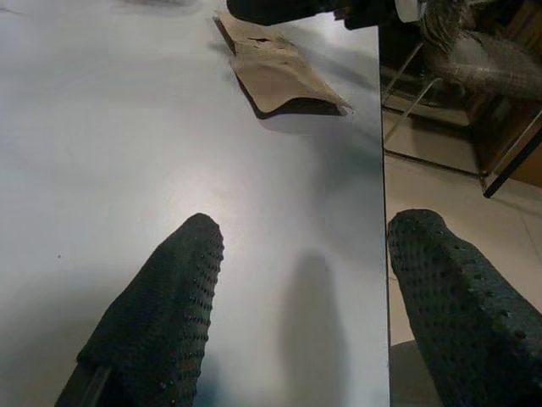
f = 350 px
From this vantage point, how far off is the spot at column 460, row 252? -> Maybe 74 millimeters.
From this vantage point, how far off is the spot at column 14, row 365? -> Maybe 100 millimeters.
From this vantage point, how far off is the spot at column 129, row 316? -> Maybe 61 millimeters.
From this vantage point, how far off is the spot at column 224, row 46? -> Maybe 254 millimeters.
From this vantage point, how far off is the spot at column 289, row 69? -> Maybe 228 millimeters.
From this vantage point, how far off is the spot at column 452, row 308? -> Maybe 68 millimeters.
